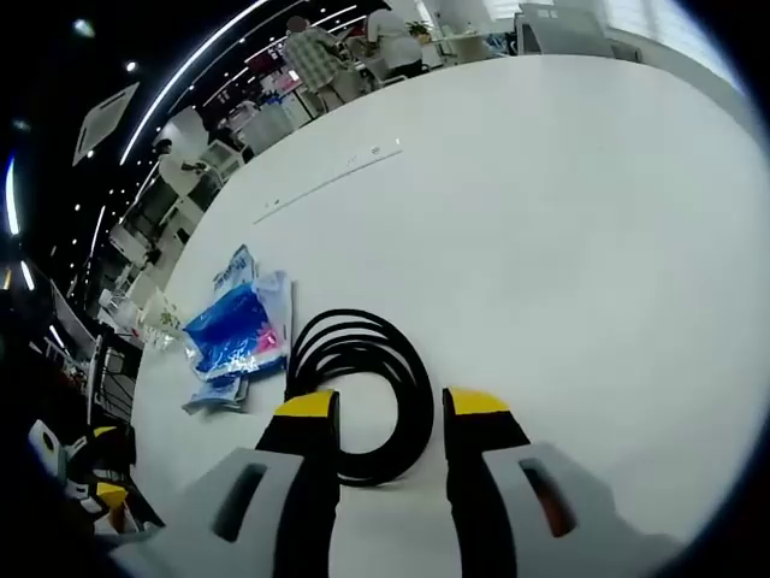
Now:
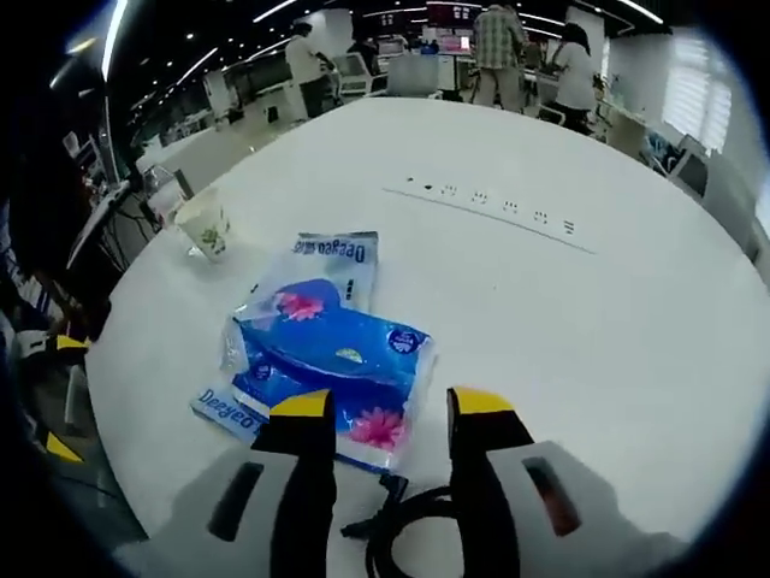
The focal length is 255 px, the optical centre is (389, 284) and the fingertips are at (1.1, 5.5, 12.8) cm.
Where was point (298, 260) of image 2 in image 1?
[217, 293]
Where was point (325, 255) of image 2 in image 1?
[228, 278]
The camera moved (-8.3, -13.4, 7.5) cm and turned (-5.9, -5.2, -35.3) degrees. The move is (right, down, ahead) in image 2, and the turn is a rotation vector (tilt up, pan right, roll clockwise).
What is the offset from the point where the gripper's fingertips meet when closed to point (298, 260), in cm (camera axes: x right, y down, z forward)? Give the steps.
In image 1: (217, 293)
Lens distortion: too large to triangulate
Estimated depth: about 25.1 cm
Right of the camera: about -9.4 cm
Down from the camera: about -2.4 cm
From the fingertips = (right, down, depth) - fingertips = (-9.4, -2.4, 25.1) - (1.1, 5.5, 12.8) = (-10.5, -7.9, 12.3) cm
Between the fingers? no
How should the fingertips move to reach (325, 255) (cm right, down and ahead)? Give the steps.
In image 1: (228, 278)
Lens distortion: too large to triangulate
Estimated depth: about 24.7 cm
Right of the camera: about -6.4 cm
Down from the camera: about -2.8 cm
From the fingertips = (right, down, depth) - fingertips = (-6.4, -2.8, 24.7) - (1.1, 5.5, 12.8) = (-7.5, -8.3, 11.9) cm
Between the fingers? no
